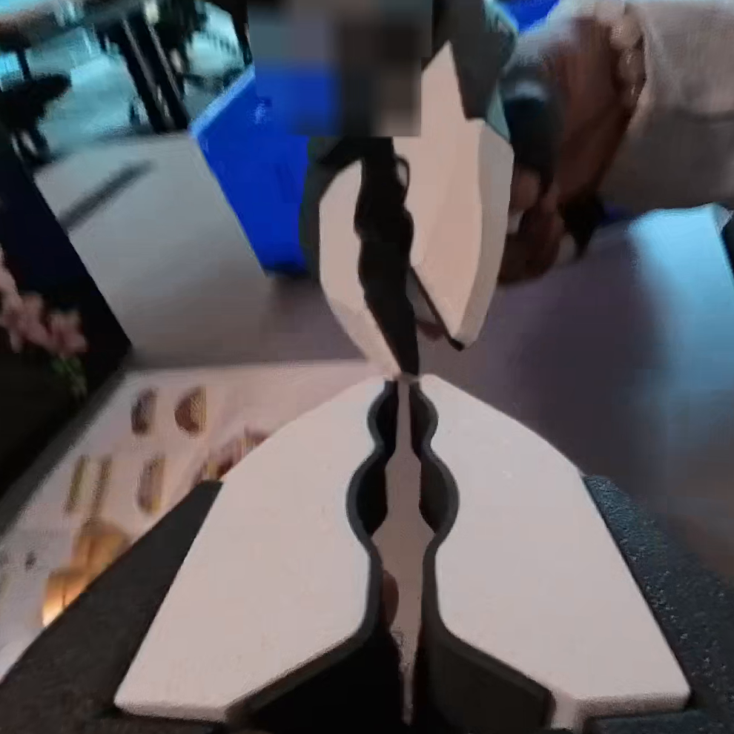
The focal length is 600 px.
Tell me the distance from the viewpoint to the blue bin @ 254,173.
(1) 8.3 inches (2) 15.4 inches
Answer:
2
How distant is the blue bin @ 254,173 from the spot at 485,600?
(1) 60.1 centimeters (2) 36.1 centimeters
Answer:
2
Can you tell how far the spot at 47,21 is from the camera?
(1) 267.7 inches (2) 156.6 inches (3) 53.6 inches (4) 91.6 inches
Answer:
4
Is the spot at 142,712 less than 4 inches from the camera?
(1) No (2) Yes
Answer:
2
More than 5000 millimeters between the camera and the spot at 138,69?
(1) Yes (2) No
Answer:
2
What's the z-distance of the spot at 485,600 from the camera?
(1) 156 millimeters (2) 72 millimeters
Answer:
2
